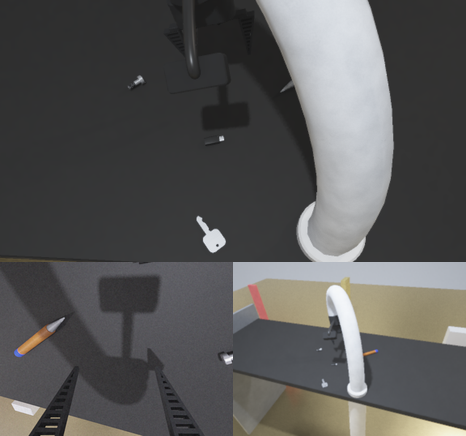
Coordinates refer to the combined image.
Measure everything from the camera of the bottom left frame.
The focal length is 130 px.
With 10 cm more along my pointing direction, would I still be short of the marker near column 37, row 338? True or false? False.
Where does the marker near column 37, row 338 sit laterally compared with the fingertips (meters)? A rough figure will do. 0.13 m left.
